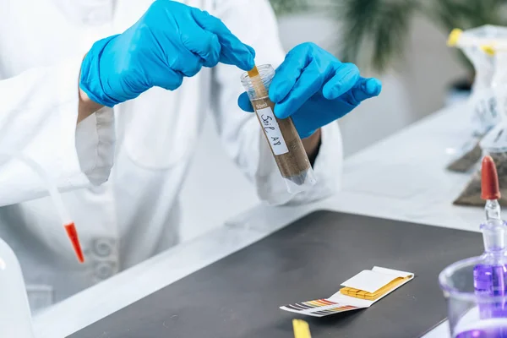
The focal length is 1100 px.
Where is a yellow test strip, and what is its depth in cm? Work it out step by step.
Location: (376, 292)
Endpoints: (340, 292), (410, 278)
Size in pixels = √((410 - 340)² + (292 - 278)²) = 71 px
Real size ≈ 6.1 cm
Distance from the camera = focal length · real size / size in pixels = 1100 · 6.1 / 71 = 94.5 cm
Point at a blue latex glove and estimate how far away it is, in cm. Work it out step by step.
Location: (316, 89)
Endpoints: (238, 99), (378, 82)
Size in pixels = √((378 - 238)² + (99 - 82)²) = 141 px
Real size ≈ 13.2 cm
Distance from the camera = focal length · real size / size in pixels = 1100 · 13.2 / 141 = 103.0 cm
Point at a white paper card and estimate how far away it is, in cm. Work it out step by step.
Location: (351, 302)
Endpoints: (285, 310), (411, 273)
Size in pixels = √((411 - 285)² + (310 - 273)²) = 131 px
Real size ≈ 11.0 cm
Distance from the camera = focal length · real size / size in pixels = 1100 · 11.0 / 131 = 92.4 cm
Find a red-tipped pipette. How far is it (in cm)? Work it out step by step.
Location: (490, 188)
Endpoints: (487, 155), (493, 219)
Size in pixels = √((493 - 487)² + (219 - 155)²) = 64 px
Real size ≈ 5.0 cm
Distance from the camera = focal length · real size / size in pixels = 1100 · 5.0 / 64 = 85.9 cm
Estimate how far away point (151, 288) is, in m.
1.016
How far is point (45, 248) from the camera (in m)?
1.194
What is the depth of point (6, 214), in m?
1.175
